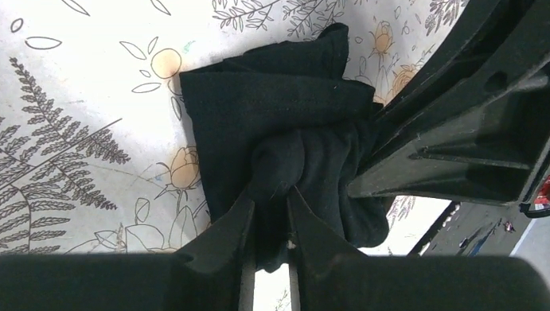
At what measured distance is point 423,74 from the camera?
6.18 inches

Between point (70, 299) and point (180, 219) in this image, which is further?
point (180, 219)

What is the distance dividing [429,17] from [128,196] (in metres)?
0.217

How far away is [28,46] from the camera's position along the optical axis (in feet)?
0.361

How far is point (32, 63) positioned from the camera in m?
0.111

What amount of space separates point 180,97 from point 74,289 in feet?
0.380

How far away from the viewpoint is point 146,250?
0.143 m

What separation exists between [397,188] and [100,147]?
0.431 ft

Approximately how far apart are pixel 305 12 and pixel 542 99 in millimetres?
109

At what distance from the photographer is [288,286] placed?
0.191 meters

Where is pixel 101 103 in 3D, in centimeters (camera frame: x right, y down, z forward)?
(-6.4, -1.9, 12.5)

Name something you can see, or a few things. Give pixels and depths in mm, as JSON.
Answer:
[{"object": "underwear", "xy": [273, 116], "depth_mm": 145}, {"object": "floral table cover", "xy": [59, 112], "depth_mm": 118}]

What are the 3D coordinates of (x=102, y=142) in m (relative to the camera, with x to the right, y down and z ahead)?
(-0.064, -0.005, 0.127)

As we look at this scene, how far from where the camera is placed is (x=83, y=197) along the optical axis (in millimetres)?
126

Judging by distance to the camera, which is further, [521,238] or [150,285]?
[521,238]

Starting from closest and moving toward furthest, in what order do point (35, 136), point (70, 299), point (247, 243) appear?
point (70, 299)
point (247, 243)
point (35, 136)

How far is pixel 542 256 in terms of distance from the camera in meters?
0.421

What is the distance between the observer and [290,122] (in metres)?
0.150
